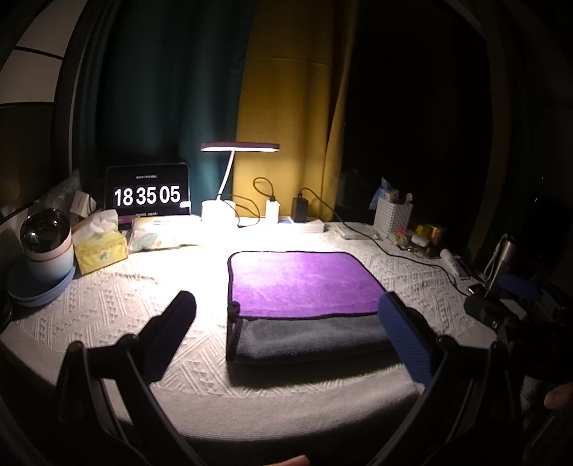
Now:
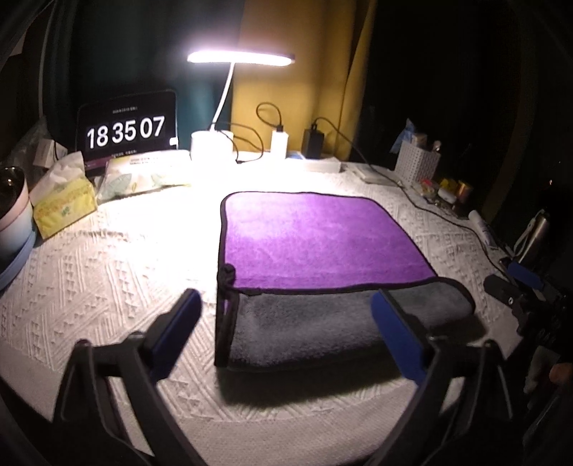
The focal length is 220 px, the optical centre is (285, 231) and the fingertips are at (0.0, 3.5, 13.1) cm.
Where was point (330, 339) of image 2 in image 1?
[302, 344]
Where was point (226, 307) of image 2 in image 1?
[233, 327]
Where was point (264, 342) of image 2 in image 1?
[259, 345]
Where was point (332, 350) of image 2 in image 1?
[303, 350]
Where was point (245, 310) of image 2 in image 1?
[246, 328]
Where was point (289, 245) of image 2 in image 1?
[278, 290]
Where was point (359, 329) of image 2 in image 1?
[323, 339]
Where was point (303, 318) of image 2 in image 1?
[286, 333]
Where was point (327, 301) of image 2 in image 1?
[303, 324]
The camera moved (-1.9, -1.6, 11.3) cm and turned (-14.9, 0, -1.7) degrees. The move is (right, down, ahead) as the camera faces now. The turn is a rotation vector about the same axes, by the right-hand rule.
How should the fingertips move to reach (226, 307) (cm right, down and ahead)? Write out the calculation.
In image 1: (233, 327)
Lens distortion: too large to triangulate
Estimated depth ≈ 19.1 cm
Right of the camera ≈ -5.5 cm
Down from the camera ≈ 7.1 cm
From the fingertips = (right, down, depth) − fingertips = (-5.5, 7.1, 19.1) − (0.0, 3.5, 13.1) = (-5.5, 3.6, 6.0) cm
Would closing now pinch that exact spot? no
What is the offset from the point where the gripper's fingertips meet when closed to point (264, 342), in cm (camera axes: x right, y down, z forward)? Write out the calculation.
In image 1: (259, 345)
Lens distortion: too large to triangulate
Estimated depth ≈ 15.8 cm
Right of the camera ≈ -1.6 cm
Down from the camera ≈ 8.8 cm
From the fingertips = (right, down, depth) − fingertips = (-1.6, 8.8, 15.8) − (0.0, 3.5, 13.1) = (-1.6, 5.3, 2.7) cm
Would closing now pinch that exact spot? no
